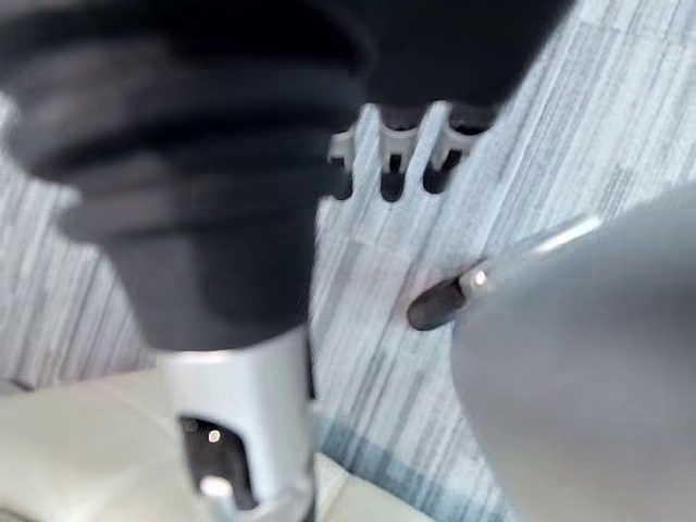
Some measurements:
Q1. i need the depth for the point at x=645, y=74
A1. About 48.5cm.

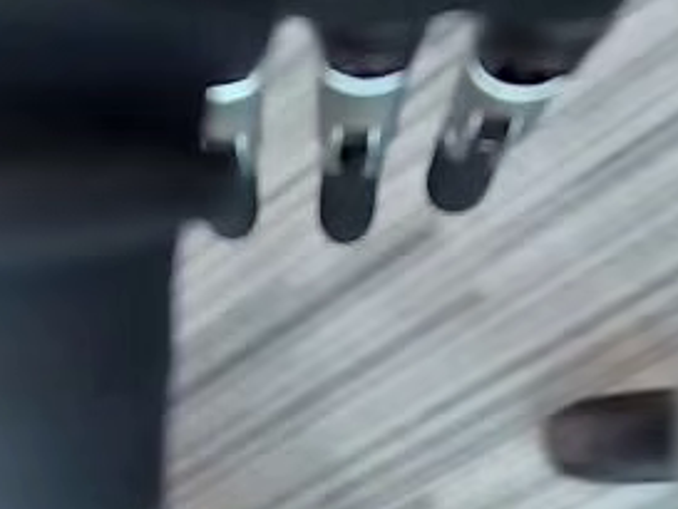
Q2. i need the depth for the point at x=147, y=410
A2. About 6.2cm.

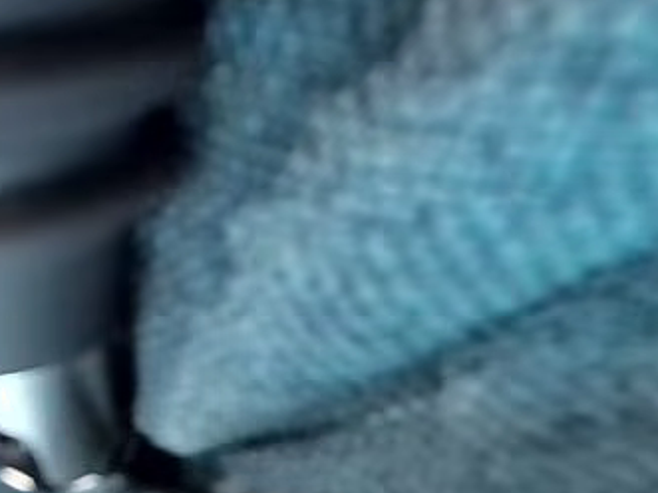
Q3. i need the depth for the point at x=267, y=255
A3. About 6.8cm.

